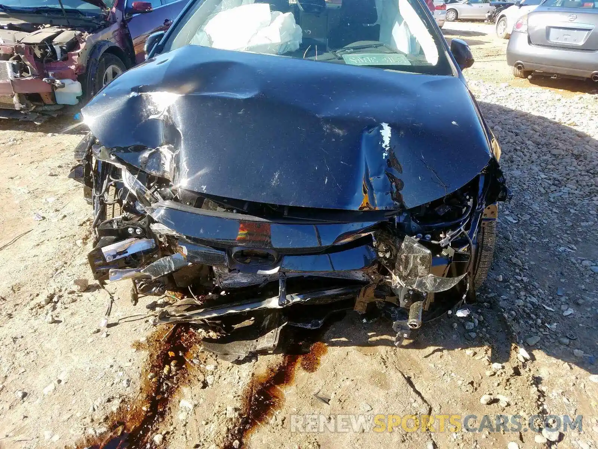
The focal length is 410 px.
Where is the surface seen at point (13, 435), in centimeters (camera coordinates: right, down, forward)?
(-138, 102, 196)

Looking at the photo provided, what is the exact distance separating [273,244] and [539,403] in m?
1.72

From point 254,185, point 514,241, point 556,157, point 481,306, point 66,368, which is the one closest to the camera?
point 254,185

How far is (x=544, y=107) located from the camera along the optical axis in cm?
593

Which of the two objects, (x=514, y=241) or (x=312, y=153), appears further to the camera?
(x=514, y=241)

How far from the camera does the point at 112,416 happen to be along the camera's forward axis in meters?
2.07

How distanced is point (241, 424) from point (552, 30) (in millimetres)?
6791

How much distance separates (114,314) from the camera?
8.58 feet

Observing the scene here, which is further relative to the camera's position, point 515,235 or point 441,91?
point 515,235

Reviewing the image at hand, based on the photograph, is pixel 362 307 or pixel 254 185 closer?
pixel 254 185

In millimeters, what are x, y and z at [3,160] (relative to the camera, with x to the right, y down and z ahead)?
(-3205, -692, 4406)

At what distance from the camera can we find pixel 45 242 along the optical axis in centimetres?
321

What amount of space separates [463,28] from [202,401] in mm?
14826

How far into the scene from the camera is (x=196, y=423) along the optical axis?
2.06 m

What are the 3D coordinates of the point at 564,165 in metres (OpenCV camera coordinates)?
(2.97, -0.66, 4.53)

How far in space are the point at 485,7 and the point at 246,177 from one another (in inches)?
622

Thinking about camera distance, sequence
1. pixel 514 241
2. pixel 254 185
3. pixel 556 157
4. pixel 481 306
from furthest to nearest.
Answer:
pixel 556 157, pixel 514 241, pixel 481 306, pixel 254 185

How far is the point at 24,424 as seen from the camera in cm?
201

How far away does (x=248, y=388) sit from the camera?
2.24 m

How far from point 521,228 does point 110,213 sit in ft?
10.9

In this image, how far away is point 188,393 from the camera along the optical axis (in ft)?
7.24

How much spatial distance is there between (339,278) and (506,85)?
253 inches

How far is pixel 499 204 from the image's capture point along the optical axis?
12.6ft
